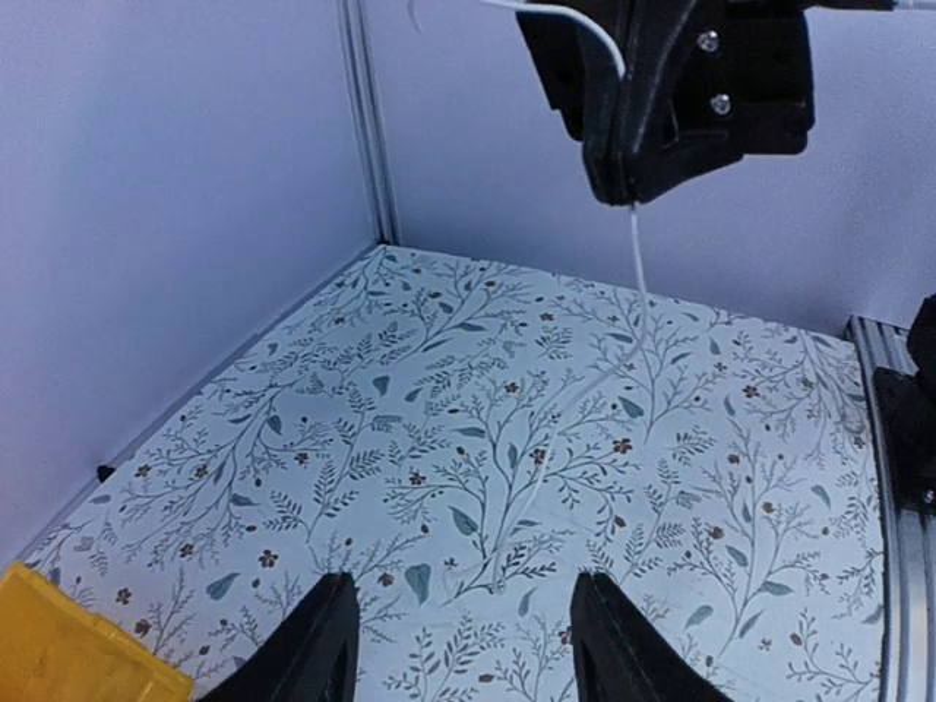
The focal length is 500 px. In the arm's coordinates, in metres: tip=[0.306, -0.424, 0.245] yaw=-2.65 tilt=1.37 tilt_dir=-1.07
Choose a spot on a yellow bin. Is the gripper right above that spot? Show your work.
Yellow bin: pixel (82, 658)
Spot straight below the gripper: below the picture
Gap right in the picture ~ -0.324 m
Gap up in the picture ~ 0.014 m
Picture right, in the arm's axes = (cos(yaw), sin(yaw)) = (cos(-2.65), sin(-2.65)) = (-0.882, -0.472)
Picture up, in the arm's axes = (-sin(yaw), cos(yaw)) = (0.472, -0.882)
Move = gap right * picture right + gap up * picture up = -0.324 * (-0.882, -0.472) + 0.014 * (0.472, -0.882) = (0.292, 0.141) m
New position = tip + move = (0.306, -0.424) + (0.292, 0.141) = (0.598, -0.283) m
Length of the move = sqrt(0.292**2 + 0.141**2) = 0.324 m
Lined up (within 0.02 m)? 0.324 >= 0.02, so no
